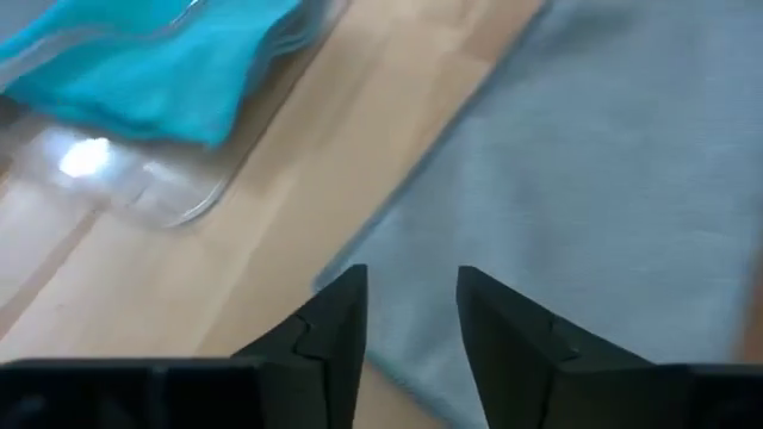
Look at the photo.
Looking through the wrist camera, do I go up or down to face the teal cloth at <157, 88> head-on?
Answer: Direction: up.
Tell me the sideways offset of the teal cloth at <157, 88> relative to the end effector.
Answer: Something like 13.4 centimeters left.
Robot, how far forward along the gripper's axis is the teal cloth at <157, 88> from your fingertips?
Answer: About 12.3 centimeters along the axis.
